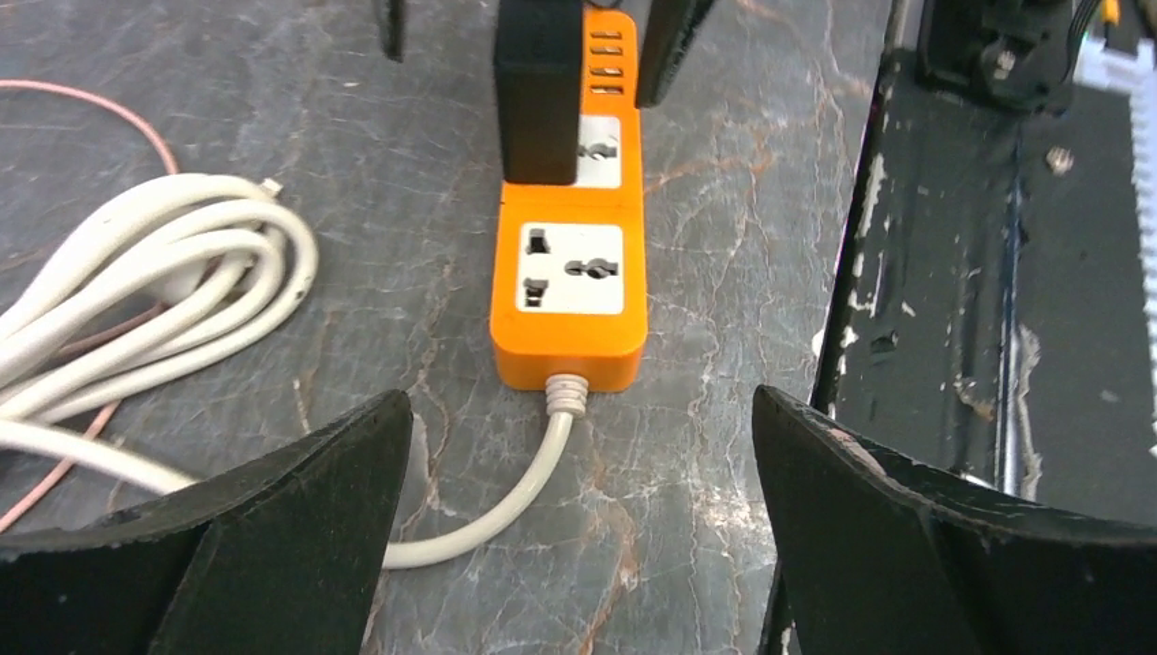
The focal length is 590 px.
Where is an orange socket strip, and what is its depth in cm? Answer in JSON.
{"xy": [568, 300], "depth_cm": 18.5}
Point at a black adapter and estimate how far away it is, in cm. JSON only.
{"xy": [543, 119], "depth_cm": 17.8}
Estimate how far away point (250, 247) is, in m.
0.182
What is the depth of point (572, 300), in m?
0.185
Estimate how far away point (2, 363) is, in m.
0.162
